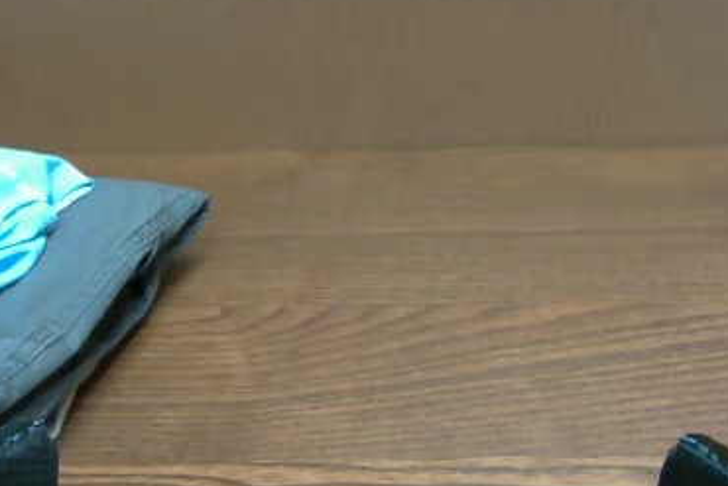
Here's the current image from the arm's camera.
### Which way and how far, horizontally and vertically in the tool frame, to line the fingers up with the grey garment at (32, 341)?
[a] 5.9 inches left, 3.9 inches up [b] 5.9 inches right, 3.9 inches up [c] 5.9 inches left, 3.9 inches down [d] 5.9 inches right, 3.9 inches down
c

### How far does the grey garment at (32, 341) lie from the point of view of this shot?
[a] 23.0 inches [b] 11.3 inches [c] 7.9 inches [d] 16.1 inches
b

